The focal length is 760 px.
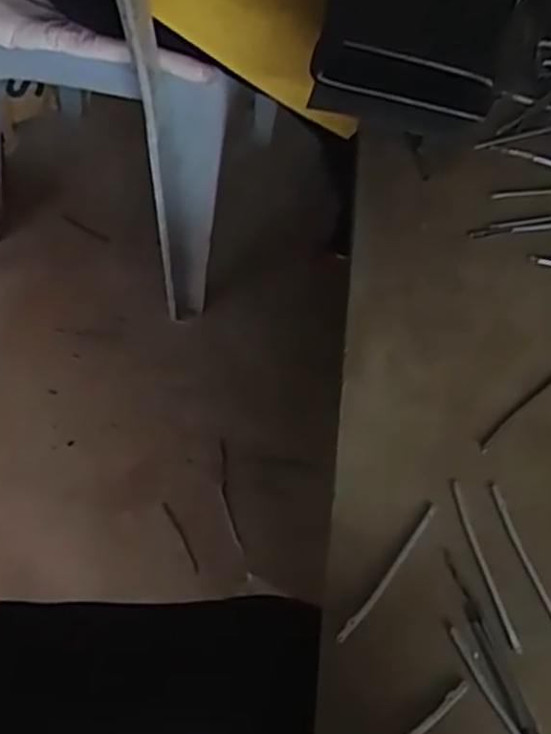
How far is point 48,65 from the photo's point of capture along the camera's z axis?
909mm

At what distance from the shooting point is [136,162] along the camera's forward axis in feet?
4.336

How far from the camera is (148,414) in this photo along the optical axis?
3.608 ft

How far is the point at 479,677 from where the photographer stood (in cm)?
43.8

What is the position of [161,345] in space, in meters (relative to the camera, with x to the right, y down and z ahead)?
(-0.174, -0.033, 1.156)

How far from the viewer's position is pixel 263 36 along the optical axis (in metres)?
0.957

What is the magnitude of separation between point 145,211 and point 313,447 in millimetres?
548

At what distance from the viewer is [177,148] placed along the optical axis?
100.1 centimetres

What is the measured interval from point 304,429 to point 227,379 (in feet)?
0.470

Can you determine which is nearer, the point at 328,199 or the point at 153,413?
the point at 153,413

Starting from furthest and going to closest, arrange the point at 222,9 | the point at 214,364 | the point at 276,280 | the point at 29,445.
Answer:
the point at 276,280, the point at 214,364, the point at 29,445, the point at 222,9

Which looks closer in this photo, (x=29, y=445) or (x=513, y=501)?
(x=513, y=501)

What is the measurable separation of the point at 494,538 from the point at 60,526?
0.638m

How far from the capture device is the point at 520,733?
42.3 centimetres

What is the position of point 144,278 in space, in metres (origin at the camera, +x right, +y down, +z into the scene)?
(-0.209, -0.141, 1.208)

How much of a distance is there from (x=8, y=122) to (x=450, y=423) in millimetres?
1105

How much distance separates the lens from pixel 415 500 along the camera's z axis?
0.498 m

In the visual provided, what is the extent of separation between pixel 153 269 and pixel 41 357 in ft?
0.797

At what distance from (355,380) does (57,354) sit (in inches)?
26.82

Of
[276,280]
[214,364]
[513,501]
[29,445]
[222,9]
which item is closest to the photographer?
[513,501]

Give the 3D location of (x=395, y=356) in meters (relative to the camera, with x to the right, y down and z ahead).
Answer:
(0.087, -0.007, 0.558)

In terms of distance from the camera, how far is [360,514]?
48.2cm
